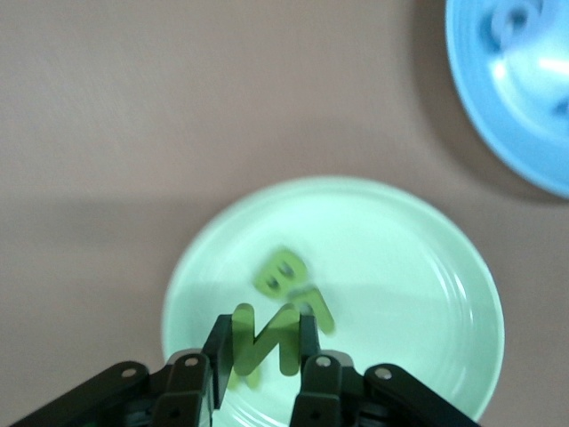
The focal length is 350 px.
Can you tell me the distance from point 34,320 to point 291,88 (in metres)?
0.236

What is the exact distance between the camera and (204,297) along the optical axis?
0.218 m

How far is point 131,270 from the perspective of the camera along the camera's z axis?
22.8 cm

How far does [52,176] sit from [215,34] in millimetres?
137

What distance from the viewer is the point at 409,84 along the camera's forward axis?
0.198m

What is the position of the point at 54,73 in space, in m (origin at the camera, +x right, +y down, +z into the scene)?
(-0.142, -0.088, 0.208)

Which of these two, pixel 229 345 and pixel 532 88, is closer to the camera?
pixel 229 345

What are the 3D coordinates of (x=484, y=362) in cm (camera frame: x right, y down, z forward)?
(11.5, 8.5, 20.0)

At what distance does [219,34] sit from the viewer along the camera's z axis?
199 millimetres

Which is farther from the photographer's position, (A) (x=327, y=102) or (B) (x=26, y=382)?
(B) (x=26, y=382)

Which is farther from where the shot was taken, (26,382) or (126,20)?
(26,382)

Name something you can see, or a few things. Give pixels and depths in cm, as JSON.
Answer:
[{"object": "green letter", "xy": [267, 335], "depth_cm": 15.5}]

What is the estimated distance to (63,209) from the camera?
0.223m

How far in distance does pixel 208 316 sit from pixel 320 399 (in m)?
0.145

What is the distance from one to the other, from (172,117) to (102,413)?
163 millimetres

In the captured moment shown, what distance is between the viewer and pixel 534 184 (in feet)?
0.670

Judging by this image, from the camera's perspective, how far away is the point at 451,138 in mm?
202

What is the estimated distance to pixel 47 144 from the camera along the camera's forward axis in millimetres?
216
